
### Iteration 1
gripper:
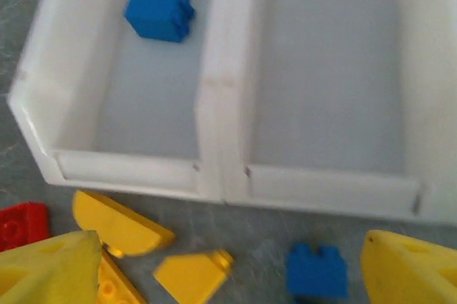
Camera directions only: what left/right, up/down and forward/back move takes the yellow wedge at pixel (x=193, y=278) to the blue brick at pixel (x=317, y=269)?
0.068 metres to the right, then 0.009 metres up, then 0.009 metres back


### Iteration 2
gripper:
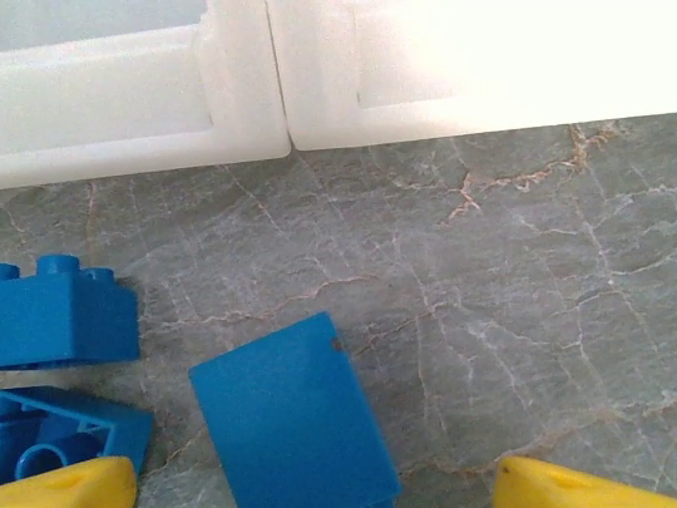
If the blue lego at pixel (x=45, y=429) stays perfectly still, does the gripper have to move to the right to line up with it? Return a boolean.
false

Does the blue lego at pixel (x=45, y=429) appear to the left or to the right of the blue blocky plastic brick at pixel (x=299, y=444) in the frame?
left

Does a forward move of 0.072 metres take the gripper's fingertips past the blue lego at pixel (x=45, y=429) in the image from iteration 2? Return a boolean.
true

